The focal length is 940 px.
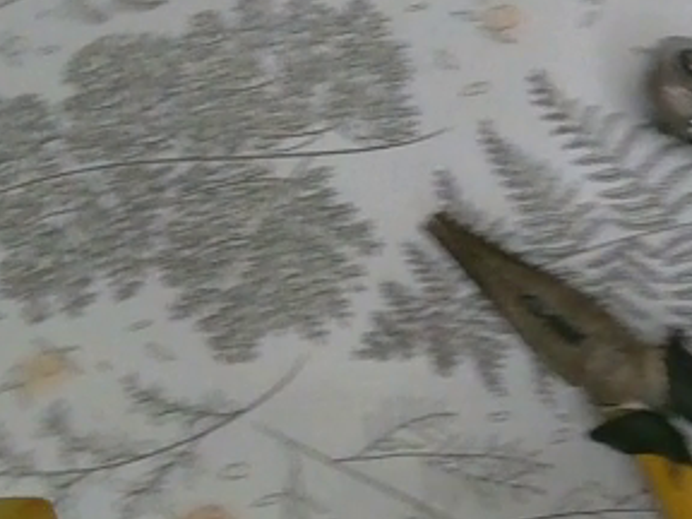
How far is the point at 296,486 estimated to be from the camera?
254mm

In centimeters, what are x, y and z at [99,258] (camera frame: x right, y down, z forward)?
(-6.8, -0.1, 28.1)

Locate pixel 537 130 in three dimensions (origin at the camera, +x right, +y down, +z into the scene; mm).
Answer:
(51, -35, 247)

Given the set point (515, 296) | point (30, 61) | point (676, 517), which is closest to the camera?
point (676, 517)

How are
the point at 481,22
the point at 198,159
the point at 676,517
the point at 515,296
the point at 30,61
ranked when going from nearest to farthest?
the point at 676,517 → the point at 515,296 → the point at 481,22 → the point at 198,159 → the point at 30,61

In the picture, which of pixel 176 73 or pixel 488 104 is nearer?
pixel 488 104

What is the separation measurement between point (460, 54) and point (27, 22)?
0.136 metres

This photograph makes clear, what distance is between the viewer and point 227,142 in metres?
0.275

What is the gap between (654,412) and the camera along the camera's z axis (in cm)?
21.6

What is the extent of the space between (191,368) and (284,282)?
0.113ft

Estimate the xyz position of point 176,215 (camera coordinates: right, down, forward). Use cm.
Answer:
(-4.7, -1.3, 27.6)

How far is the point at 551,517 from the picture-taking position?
0.232 meters

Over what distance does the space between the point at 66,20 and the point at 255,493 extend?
6.01 inches

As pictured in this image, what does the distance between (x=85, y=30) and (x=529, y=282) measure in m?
0.158

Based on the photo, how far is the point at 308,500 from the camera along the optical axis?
0.252m

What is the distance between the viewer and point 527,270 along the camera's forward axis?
23.4cm

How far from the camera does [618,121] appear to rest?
0.241 metres

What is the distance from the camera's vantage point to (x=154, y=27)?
0.945 ft

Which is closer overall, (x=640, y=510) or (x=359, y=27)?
(x=640, y=510)

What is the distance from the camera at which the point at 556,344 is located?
22.8 cm

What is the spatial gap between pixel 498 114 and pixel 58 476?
0.155 m

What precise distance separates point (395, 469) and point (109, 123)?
131 millimetres

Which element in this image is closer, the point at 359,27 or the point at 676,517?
the point at 676,517
